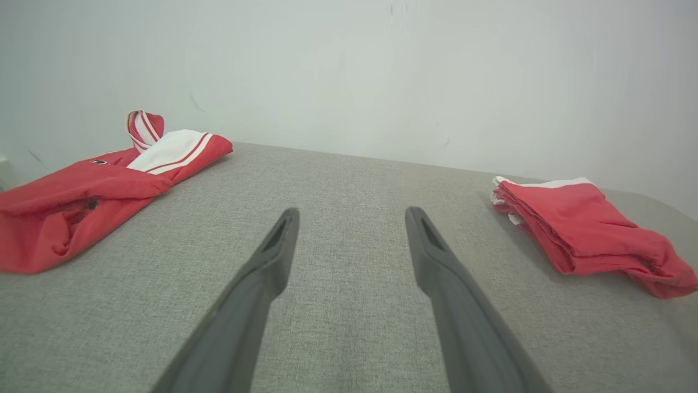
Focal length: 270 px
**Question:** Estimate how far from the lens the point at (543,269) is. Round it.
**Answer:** around 27 cm

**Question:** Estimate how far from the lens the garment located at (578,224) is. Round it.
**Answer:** around 26 cm

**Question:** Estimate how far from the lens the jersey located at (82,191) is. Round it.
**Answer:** around 24 cm

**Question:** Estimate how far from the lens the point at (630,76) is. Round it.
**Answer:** around 55 cm

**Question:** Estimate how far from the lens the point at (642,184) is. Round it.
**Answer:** around 68 cm

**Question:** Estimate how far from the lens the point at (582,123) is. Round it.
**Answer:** around 61 cm

